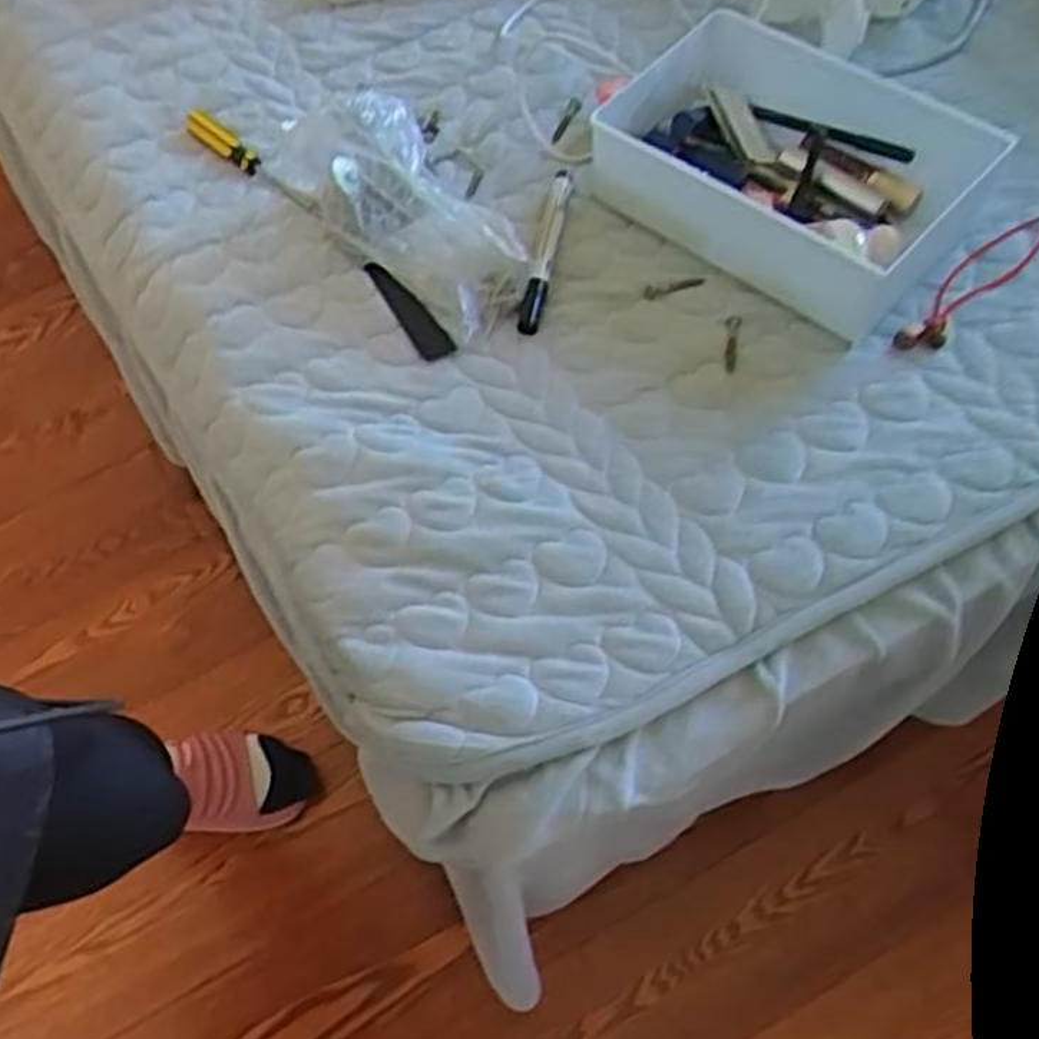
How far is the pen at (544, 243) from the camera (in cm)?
66.7
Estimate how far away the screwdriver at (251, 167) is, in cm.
71.8
